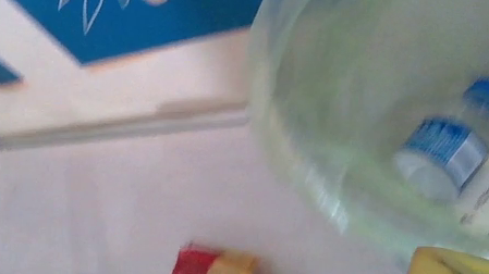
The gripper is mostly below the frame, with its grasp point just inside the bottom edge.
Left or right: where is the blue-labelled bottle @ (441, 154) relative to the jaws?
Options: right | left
right

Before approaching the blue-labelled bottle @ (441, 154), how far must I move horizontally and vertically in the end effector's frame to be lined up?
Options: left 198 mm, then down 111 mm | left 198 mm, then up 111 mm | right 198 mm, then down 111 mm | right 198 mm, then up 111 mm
right 198 mm, then down 111 mm

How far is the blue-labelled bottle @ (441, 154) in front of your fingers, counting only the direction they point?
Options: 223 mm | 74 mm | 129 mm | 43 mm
223 mm

